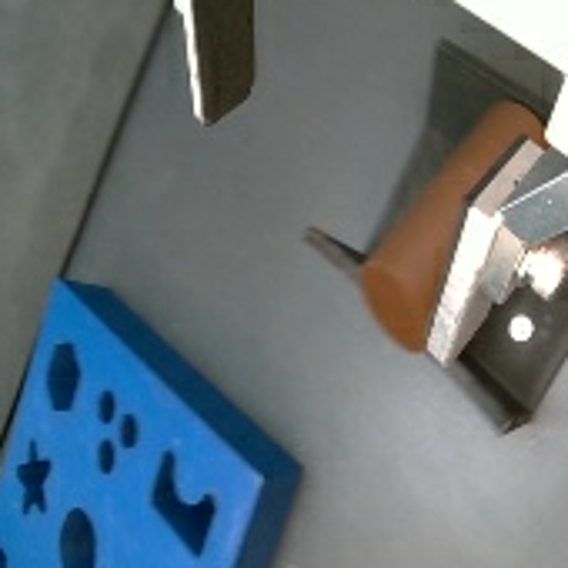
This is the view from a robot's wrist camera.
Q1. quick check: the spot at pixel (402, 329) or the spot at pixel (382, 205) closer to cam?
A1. spot at pixel (402, 329)

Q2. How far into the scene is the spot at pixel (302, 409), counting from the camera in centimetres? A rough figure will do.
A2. 35

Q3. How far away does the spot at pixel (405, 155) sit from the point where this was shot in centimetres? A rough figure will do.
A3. 33

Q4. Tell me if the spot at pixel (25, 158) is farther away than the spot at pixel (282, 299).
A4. yes

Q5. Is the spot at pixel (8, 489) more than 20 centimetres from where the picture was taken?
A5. yes

